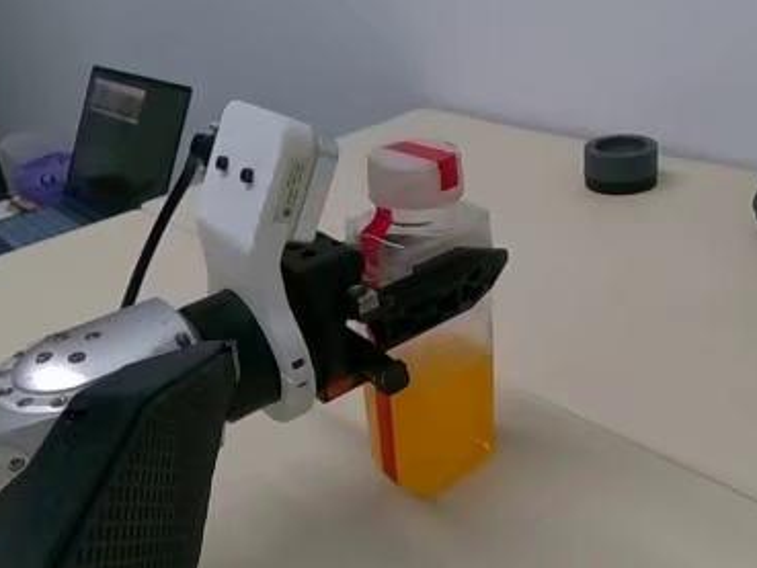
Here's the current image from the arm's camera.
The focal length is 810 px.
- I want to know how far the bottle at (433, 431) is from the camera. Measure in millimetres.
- About 364 millimetres from the camera.
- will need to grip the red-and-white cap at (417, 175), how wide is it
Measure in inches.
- Maybe 1.5 inches.
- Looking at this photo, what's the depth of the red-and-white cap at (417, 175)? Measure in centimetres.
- The depth is 30.9 centimetres.
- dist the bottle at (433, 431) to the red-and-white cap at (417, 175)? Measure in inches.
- About 4.8 inches.
